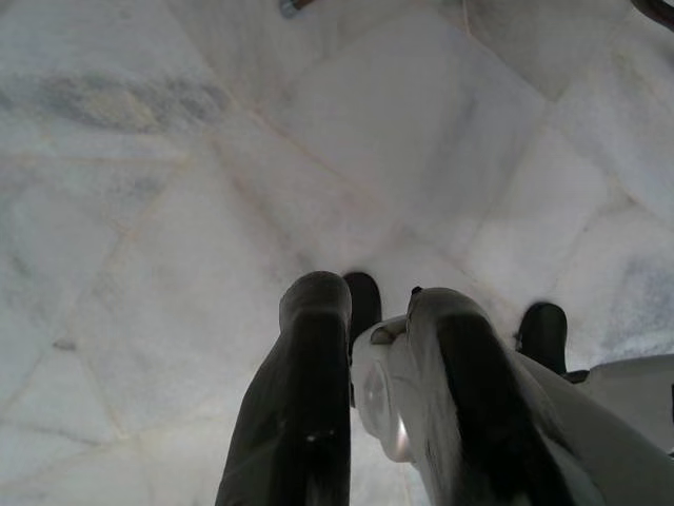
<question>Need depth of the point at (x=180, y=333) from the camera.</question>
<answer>I'd say 62 centimeters.</answer>
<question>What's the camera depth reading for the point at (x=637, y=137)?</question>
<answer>The depth is 66 centimeters.</answer>
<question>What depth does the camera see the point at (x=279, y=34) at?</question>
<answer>About 62 centimeters from the camera.</answer>
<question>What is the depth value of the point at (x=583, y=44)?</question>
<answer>Maybe 65 centimeters.</answer>
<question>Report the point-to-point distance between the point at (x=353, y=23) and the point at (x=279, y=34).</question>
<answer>About 11 centimeters, straight-line.</answer>
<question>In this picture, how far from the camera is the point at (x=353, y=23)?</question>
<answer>About 62 centimeters from the camera.</answer>
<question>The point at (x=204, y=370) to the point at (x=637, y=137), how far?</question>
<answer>Roughly 76 centimeters in a straight line.</answer>
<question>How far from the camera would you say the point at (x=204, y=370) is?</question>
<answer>The camera is 62 centimeters from the point at (x=204, y=370).</answer>
